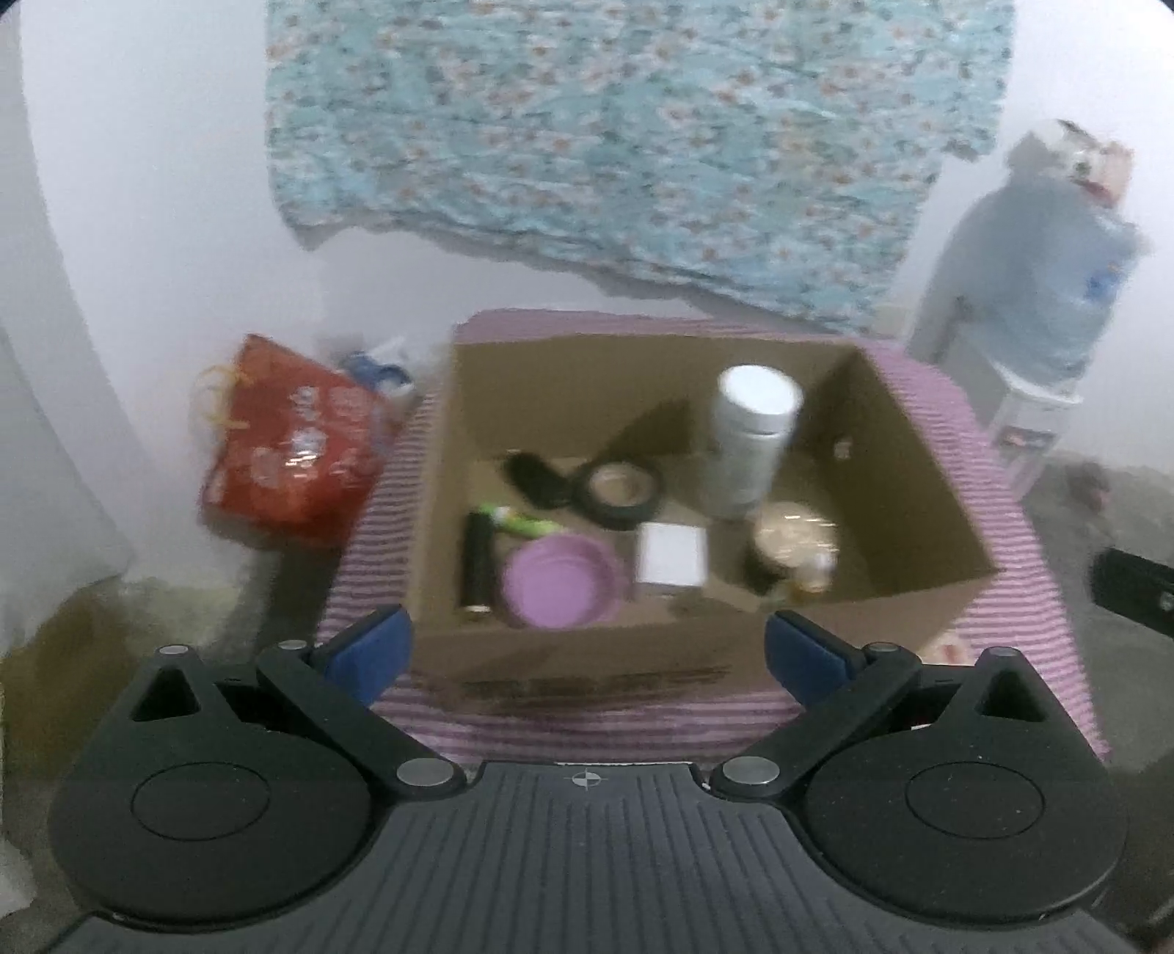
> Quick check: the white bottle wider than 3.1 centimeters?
yes
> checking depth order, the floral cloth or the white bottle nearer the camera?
the white bottle
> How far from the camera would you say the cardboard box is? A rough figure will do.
38 centimeters
